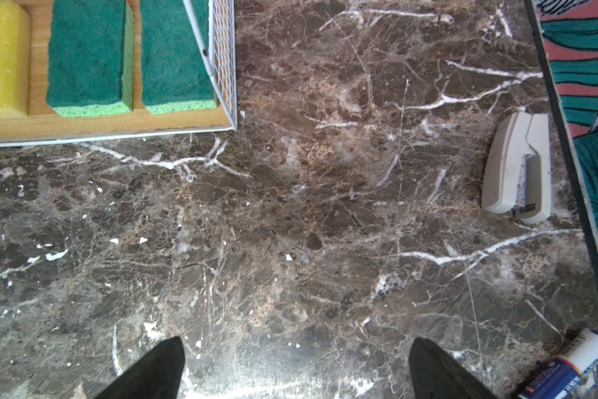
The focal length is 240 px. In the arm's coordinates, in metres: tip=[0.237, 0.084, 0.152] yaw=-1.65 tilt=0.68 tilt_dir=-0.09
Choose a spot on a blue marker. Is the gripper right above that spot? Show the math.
Blue marker: pixel (556, 374)
Spot straight below the gripper: (294, 303)
Error right in the picture ≈ 0.245 m
Error up in the picture ≈ -0.058 m
Picture right, in the arm's axes = (cos(yaw), sin(yaw)) = (cos(-1.65), sin(-1.65)) = (-0.079, -0.997)
Picture up, in the arm's axes = (-sin(yaw), cos(yaw)) = (0.997, -0.079)
Move = error right * picture right + error up * picture up = 0.245 * (-0.079, -0.997) + (-0.058) * (0.997, -0.079) = (-0.077, -0.240) m
New position = tip + move = (0.237, 0.084) + (-0.077, -0.240) = (0.160, -0.156) m
Distance to move = sqrt((-0.077)^2 + (-0.240)^2) = 0.252 m
Lined up (within 0.02 m)? 0.252 >= 0.02, so no
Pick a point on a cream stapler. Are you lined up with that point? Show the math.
Cream stapler: pixel (517, 179)
Spot straight below the gripper: (294, 303)
Error right in the picture ≈ 0.219 m
Error up in the picture ≈ 0.113 m
Picture right, in the arm's axes = (cos(yaw), sin(yaw)) = (cos(-1.65), sin(-1.65)) = (-0.079, -0.997)
Picture up, in the arm's axes = (-sin(yaw), cos(yaw)) = (0.997, -0.079)
Move = error right * picture right + error up * picture up = 0.219 * (-0.079, -0.997) + 0.113 * (0.997, -0.079) = (0.095, -0.227) m
New position = tip + move = (0.237, 0.084) + (0.095, -0.227) = (0.332, -0.143) m
Distance to move = sqrt(0.095^2 + (-0.227)^2) = 0.246 m
Lined up (within 0.02 m)? 0.246 >= 0.02, so no
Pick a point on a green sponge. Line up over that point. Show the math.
Green sponge: pixel (91, 25)
Spot straight below the gripper: (294, 303)
Error right in the picture ≈ -0.213 m
Error up in the picture ≈ 0.260 m
Picture right, in the arm's axes = (cos(yaw), sin(yaw)) = (cos(-1.65), sin(-1.65)) = (-0.079, -0.997)
Picture up, in the arm's axes = (-sin(yaw), cos(yaw)) = (0.997, -0.079)
Move = error right * picture right + error up * picture up = -0.213 * (-0.079, -0.997) + 0.260 * (0.997, -0.079) = (0.276, 0.192) m
New position = tip + move = (0.237, 0.084) + (0.276, 0.192) = (0.513, 0.276) m
Distance to move = sqrt(0.276^2 + 0.192^2) = 0.336 m
Lined up before moving (within 0.02 m)? 0.336 >= 0.02, so no
